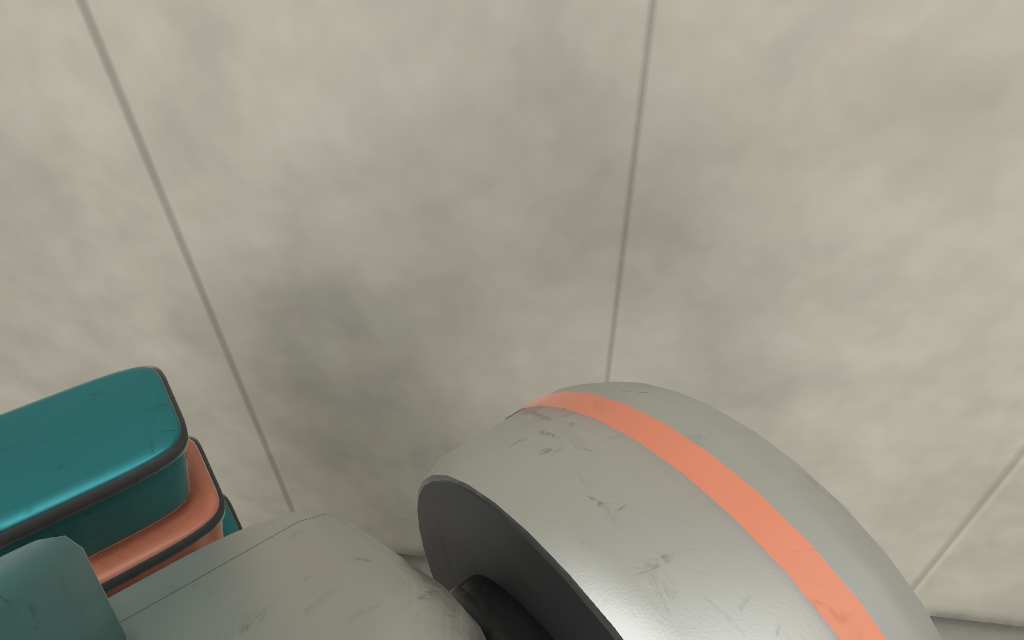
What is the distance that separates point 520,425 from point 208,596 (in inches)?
4.52

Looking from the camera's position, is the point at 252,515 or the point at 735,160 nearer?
the point at 735,160

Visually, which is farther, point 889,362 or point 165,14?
point 889,362

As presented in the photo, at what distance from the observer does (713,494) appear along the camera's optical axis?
0.534 feet

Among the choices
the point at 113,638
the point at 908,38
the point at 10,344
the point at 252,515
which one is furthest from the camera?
the point at 252,515

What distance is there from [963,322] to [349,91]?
787 mm

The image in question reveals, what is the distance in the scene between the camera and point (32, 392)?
3.497 ft

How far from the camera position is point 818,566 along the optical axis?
15.2 cm

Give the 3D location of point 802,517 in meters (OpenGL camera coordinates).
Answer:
(0.080, -0.054, -0.161)

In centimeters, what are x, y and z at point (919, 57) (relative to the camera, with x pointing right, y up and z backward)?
(38.8, 25.0, -55.7)

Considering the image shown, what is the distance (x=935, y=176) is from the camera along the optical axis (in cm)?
62.3

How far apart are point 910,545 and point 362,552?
1157 mm

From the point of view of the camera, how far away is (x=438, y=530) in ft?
0.783

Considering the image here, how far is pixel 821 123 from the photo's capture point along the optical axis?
0.605 metres

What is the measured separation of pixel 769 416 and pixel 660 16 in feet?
1.905

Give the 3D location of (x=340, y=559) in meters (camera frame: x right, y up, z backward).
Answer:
(-0.049, -0.068, -0.167)

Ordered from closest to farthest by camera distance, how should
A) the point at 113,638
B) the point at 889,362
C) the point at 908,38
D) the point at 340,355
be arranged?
1. the point at 113,638
2. the point at 908,38
3. the point at 889,362
4. the point at 340,355

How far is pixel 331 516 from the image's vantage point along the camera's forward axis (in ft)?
0.789

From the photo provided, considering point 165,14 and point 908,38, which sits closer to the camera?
point 908,38

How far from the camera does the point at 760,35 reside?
1.848ft

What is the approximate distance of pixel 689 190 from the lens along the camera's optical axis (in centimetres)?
66.8

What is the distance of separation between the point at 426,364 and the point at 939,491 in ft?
2.706

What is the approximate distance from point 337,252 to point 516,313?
0.255 metres
